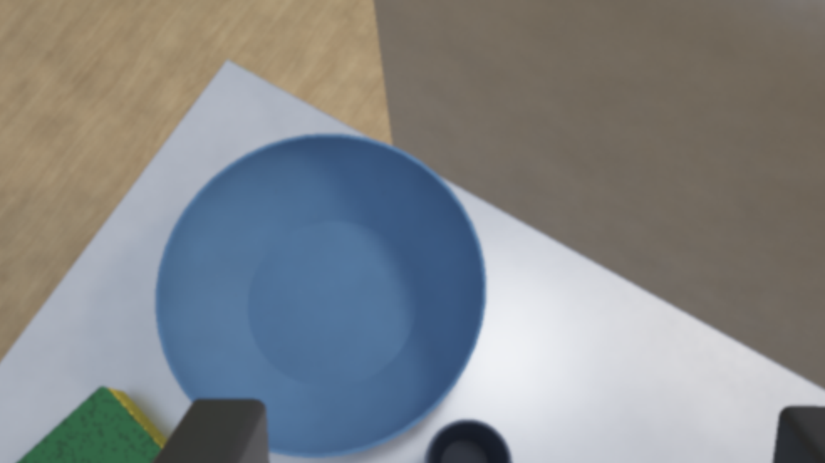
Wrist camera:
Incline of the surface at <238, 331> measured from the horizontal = 32°
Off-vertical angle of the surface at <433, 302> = 56°
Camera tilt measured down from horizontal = 74°
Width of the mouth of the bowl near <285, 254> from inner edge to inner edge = 0.194 m
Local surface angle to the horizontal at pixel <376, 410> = 41°
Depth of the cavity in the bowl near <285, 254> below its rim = 0.049 m
